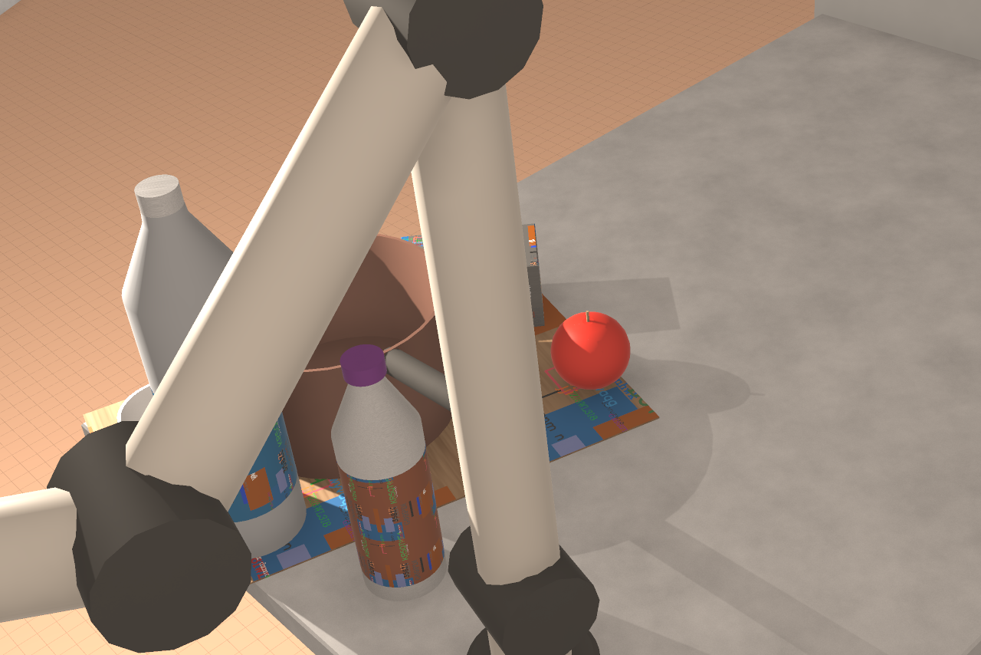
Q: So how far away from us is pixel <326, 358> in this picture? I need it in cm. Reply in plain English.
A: That's 127.6 cm.
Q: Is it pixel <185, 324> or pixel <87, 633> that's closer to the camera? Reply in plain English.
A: That would be pixel <185, 324>.
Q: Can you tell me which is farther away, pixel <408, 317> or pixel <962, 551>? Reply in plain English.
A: Pixel <408, 317> is the more distant one.
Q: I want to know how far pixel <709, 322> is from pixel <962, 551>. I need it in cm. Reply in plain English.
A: Close to 33.7 cm.
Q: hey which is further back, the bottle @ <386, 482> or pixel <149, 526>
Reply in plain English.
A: The bottle @ <386, 482> is farther.
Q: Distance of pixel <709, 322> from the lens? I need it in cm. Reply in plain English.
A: Depth: 126.7 cm.
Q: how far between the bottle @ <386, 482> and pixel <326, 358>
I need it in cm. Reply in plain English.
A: Looks like 33.3 cm.
